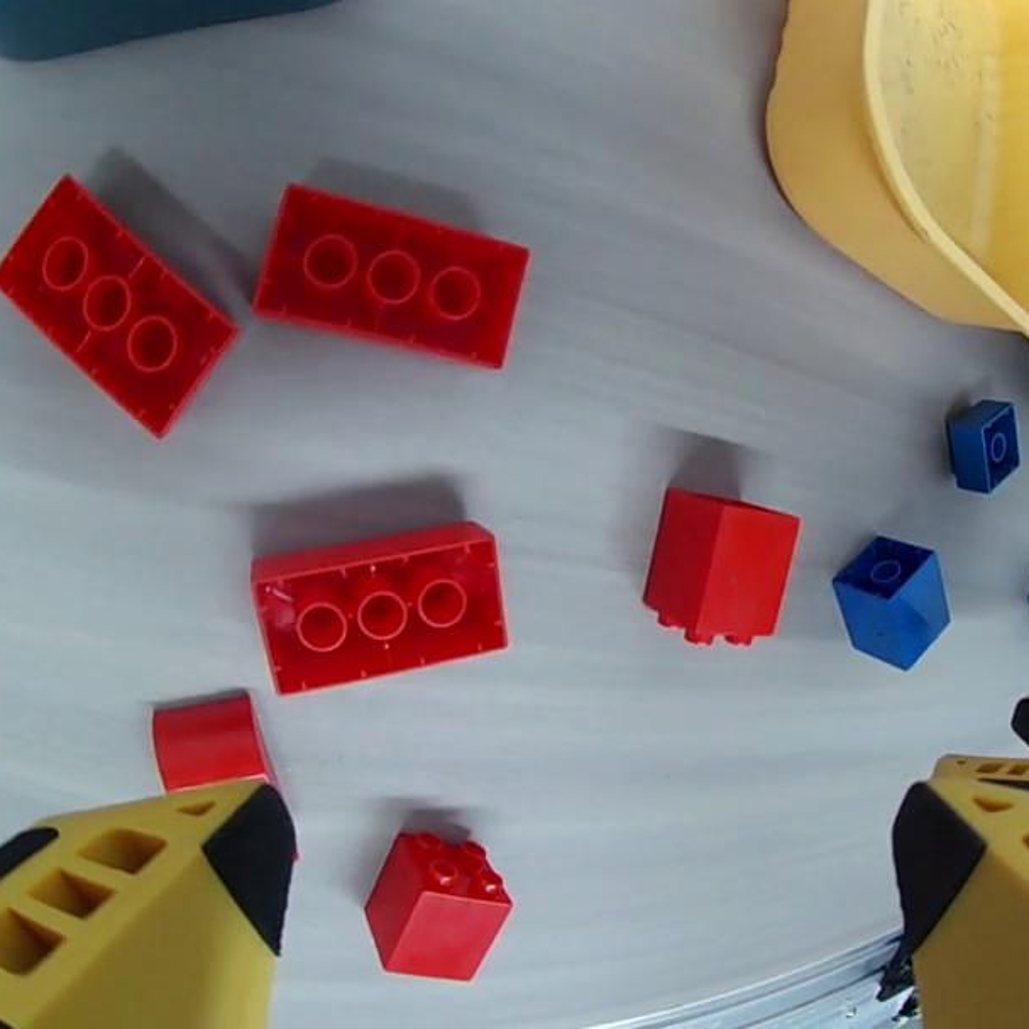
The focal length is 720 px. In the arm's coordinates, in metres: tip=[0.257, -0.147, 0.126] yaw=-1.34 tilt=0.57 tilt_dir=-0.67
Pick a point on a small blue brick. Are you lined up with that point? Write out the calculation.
Small blue brick: pixel (889, 591)
Going straight down, the gripper lands at: (405, 641)
Error right in the image ~ 0.180 m
Error up in the image ~ -0.008 m (measured parallel to the ground, though from here the point appears above the landing spot)
Image right, in the arm's axes = (cos(yaw), sin(yaw)) = (cos(-1.34), sin(-1.34)) = (0.229, -0.973)
Image up, in the arm's axes = (-sin(yaw), cos(yaw)) = (0.973, 0.229)
Move = error right * image right + error up * image up = 0.180 * (0.229, -0.973) + (-0.008) * (0.973, 0.229) = (0.033, -0.177) m
New position = tip + move = (0.257, -0.147) + (0.033, -0.177) = (0.290, -0.324) m
Length of the move = sqrt(0.033**2 + (-0.177)**2) = 0.180 m
Lined up (within 0.02 m)? 0.180 >= 0.02, so no
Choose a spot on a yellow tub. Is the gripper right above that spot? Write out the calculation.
Yellow tub: pixel (931, 126)
Going straight down, the gripper lands at: (405, 641)
Error right in the image ~ 0.231 m
Error up in the image ~ 0.194 m
Image right, in the arm's axes = (cos(yaw), sin(yaw)) = (cos(-1.34), sin(-1.34)) = (0.229, -0.973)
Image up, in the arm's axes = (-sin(yaw), cos(yaw)) = (0.973, 0.229)
Move = error right * image right + error up * image up = 0.231 * (0.229, -0.973) + 0.194 * (0.973, 0.229) = (0.242, -0.180) m
New position = tip + move = (0.257, -0.147) + (0.242, -0.180) = (0.499, -0.327) m
Length of the move = sqrt(0.242**2 + (-0.180)**2) = 0.302 m
Lined up (within 0.02 m)? 0.302 >= 0.02, so no
